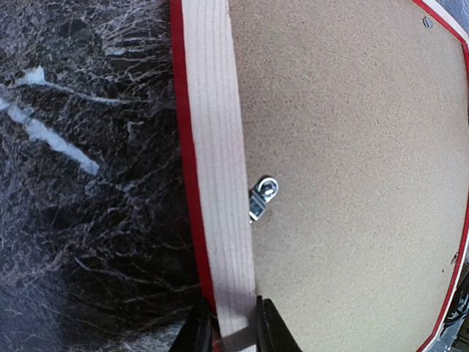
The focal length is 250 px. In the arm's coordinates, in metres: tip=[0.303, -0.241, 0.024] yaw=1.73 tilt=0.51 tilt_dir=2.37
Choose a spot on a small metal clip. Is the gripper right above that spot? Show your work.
Small metal clip: pixel (264, 191)
Spot straight below the gripper: (234, 310)
Gap right in the picture ≈ 0.013 m
Gap up in the picture ≈ 0.049 m
Picture right, in the arm's axes = (cos(yaw), sin(yaw)) = (cos(1.73), sin(1.73)) = (-0.159, 0.987)
Picture up, in the arm's axes = (-sin(yaw), cos(yaw)) = (-0.987, -0.159)
Move = gap right · picture right + gap up · picture up = 0.013 · (-0.159, 0.987) + 0.049 · (-0.987, -0.159) = (-0.050, 0.005) m
Goal = tip + move = (0.303, -0.241) + (-0.050, 0.005) = (0.253, -0.236) m
Distance to move = √((-0.050)² + 0.005²) = 0.050 m
Lined up (within 0.02 m)? 0.050 ≥ 0.02, so no
